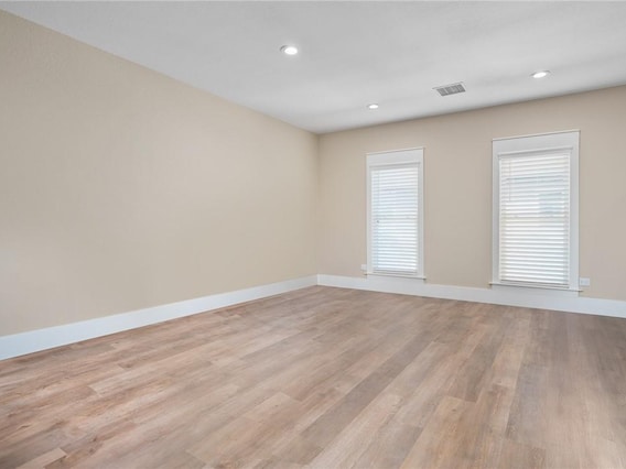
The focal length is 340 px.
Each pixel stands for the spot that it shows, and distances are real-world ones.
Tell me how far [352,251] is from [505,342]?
10.3ft

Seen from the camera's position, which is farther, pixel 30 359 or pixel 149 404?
pixel 30 359

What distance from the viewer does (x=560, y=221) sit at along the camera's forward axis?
4.28 meters

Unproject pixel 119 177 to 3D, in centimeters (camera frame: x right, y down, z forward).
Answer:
(-194, -57, 346)

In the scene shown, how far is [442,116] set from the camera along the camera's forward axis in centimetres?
509

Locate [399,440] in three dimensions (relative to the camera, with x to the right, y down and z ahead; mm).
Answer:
(427, 1017, 1682)

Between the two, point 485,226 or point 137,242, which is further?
point 485,226

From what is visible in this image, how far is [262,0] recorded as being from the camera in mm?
2500

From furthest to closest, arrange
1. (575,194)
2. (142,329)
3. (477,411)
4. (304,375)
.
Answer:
(575,194)
(142,329)
(304,375)
(477,411)

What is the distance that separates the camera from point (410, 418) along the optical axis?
1.87 m

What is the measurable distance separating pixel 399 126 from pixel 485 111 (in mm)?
1239

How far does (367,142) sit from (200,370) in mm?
4483

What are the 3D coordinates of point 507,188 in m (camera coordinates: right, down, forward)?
(2.64, -0.62, 4.61)

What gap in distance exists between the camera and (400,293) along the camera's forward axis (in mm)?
5393

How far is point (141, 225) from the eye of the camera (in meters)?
3.65

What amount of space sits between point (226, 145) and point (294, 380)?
329 cm

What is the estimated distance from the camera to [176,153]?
399 cm

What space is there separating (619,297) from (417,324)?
2499mm

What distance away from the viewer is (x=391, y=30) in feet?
9.44

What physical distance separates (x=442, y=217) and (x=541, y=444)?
148 inches

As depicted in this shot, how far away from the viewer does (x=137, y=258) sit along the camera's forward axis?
3.61 m

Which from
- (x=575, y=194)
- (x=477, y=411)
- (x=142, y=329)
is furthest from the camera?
(x=575, y=194)

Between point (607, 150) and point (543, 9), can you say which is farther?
point (607, 150)
